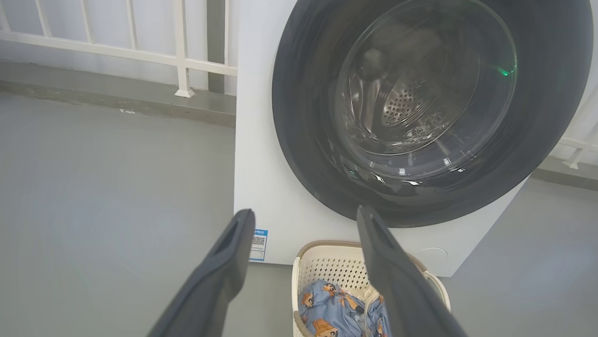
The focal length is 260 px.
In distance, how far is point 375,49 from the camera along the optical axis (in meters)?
0.413

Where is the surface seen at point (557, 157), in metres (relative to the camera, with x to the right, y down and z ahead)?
(1.395, -0.058, 1.328)

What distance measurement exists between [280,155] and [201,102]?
78.2 cm

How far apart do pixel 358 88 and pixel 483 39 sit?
203 mm

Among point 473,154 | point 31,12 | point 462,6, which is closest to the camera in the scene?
point 462,6

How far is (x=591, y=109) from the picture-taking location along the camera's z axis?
1207 millimetres

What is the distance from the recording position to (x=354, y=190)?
1.592ft

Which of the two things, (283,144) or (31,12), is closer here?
(283,144)

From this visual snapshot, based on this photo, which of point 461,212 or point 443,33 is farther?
point 461,212

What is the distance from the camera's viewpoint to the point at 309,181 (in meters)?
0.471

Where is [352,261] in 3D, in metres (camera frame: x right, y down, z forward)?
(0.122, 0.212, 0.600)

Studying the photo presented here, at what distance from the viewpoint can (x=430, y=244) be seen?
0.616 m

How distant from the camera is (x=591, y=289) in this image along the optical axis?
74.8cm

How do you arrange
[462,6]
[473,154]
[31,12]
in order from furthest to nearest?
1. [31,12]
2. [473,154]
3. [462,6]

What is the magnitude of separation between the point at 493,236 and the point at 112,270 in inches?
44.31

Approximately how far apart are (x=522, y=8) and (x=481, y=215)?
0.411m

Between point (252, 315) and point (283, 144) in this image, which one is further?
point (252, 315)

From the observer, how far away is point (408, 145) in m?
0.519

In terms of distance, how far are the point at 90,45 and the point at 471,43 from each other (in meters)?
1.289

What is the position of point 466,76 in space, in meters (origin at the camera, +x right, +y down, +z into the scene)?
(0.288, -0.158, 0.439)

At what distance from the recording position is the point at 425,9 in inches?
14.46

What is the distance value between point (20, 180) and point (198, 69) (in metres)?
0.658

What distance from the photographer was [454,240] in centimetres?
60.9
